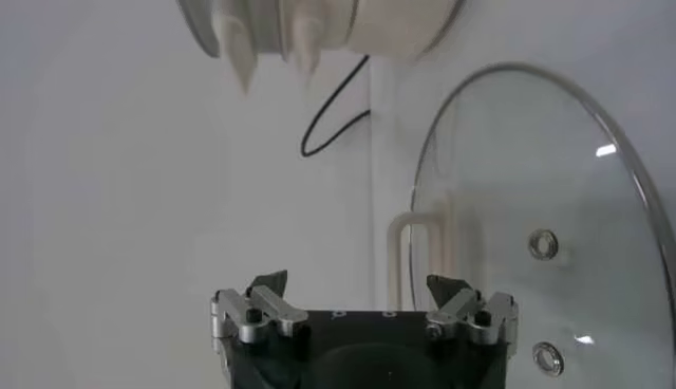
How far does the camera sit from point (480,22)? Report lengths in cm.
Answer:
Roughly 25.2 centimeters
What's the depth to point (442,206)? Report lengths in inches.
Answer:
Roughly 9.6 inches
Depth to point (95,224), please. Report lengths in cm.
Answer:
Roughly 56.8 centimeters
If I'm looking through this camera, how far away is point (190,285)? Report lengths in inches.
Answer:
Roughly 22.6 inches
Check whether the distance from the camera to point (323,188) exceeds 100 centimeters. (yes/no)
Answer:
No
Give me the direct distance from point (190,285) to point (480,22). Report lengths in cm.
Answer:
Roughly 54.9 centimeters
